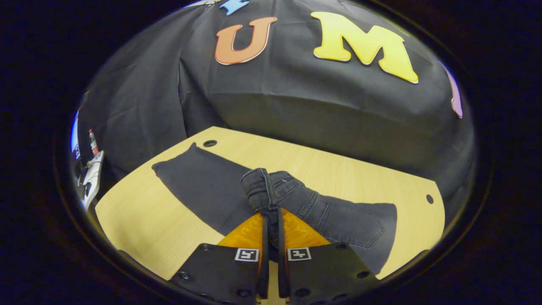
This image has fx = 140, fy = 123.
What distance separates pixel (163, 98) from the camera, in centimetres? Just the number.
51.8

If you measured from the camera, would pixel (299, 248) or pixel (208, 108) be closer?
pixel (299, 248)

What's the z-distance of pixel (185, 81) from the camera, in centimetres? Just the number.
52.7

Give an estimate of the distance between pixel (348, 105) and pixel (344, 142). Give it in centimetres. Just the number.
14.2

